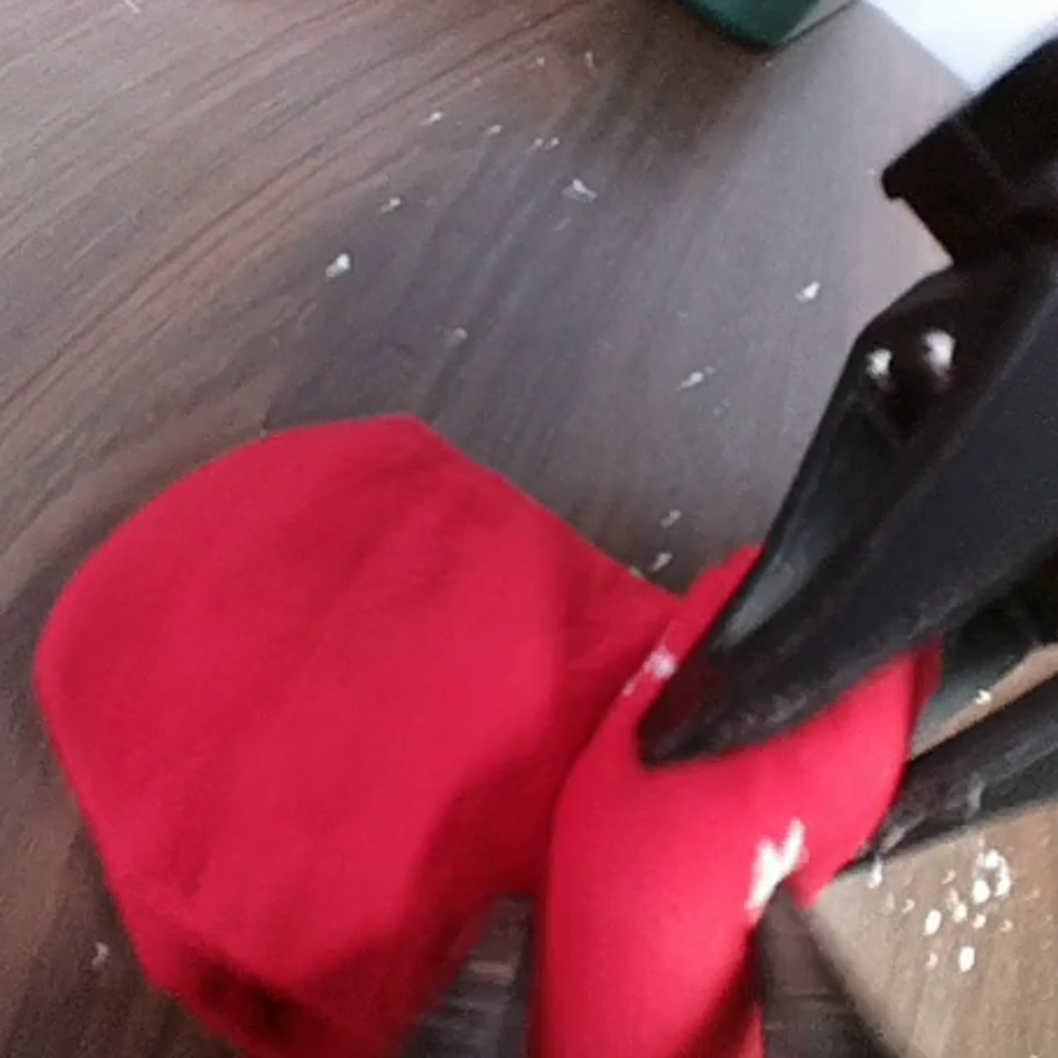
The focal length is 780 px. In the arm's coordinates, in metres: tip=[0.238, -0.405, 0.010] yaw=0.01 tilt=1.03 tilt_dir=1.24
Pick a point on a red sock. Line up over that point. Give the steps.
Red sock: pixel (315, 687)
Going straight down, the gripper lands at: (642, 922)
Offset right in the image ≈ -0.045 m
Offset up in the image ≈ 0.025 m
Image right, in the arm's axes = (cos(yaw), sin(yaw)) = (cos(0.01), sin(0.01)) = (1.000, 0.010)
Image up, in the arm's axes = (-sin(yaw), cos(yaw)) = (-0.010, 1.000)
Move = offset right × image right + offset up × image up = -0.045 × (1.000, 0.010) + 0.025 × (-0.010, 1.000) = (-0.045, 0.025) m
Target = tip + move = (0.238, -0.405) + (-0.045, 0.025) = (0.193, -0.380) m
Length of the move = √((-0.045)² + 0.025²) = 0.051 m
Already lined up (within 0.02 m)? 0.051 ≥ 0.02, so no
